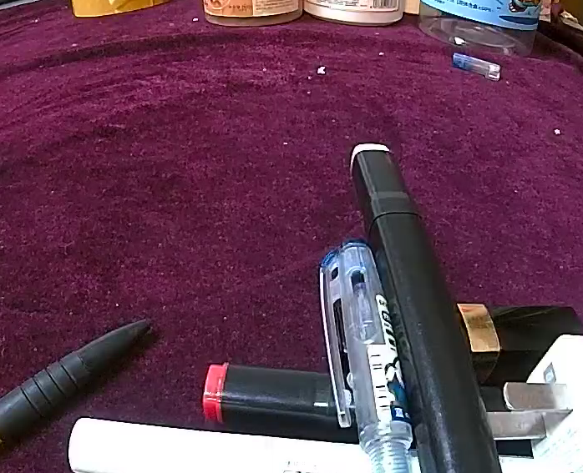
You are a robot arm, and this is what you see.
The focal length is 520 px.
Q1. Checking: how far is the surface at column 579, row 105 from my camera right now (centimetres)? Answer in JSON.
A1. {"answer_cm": 30.9}

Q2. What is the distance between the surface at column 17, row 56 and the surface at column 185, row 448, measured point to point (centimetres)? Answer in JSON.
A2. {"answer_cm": 40.4}

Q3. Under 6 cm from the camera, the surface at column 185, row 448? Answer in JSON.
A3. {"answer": false}

